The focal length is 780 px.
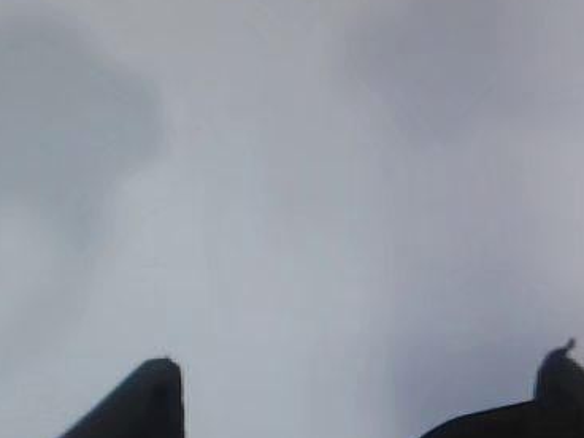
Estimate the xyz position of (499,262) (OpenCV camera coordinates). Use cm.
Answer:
(8.4, 1.8, 31.1)

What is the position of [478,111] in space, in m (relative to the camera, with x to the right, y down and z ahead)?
(0.073, -0.042, 0.303)

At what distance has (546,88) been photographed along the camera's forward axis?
0.307 m

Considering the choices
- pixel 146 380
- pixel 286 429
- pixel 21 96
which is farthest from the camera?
pixel 286 429

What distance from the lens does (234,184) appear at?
11.37 inches

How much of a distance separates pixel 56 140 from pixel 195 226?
0.056 metres

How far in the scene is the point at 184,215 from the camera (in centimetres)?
28.7

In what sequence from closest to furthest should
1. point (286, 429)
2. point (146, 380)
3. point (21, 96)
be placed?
point (146, 380), point (21, 96), point (286, 429)

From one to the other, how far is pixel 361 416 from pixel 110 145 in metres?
0.140

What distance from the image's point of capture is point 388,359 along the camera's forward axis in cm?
30.6

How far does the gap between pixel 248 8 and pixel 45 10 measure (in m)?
0.069

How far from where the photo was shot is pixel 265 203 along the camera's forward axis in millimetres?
292

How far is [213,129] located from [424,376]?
0.419 feet

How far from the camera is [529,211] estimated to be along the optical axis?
0.311 meters

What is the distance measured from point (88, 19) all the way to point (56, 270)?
88 millimetres

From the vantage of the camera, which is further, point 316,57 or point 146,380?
point 316,57

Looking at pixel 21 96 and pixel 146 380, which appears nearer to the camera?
pixel 146 380

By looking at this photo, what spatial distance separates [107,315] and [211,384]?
0.152 feet

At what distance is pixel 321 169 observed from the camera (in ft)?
0.965

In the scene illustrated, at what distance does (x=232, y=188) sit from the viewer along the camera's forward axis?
28.9 cm

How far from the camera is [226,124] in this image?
28.6cm

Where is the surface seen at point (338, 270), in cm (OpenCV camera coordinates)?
(1.8, 2.0, 29.9)
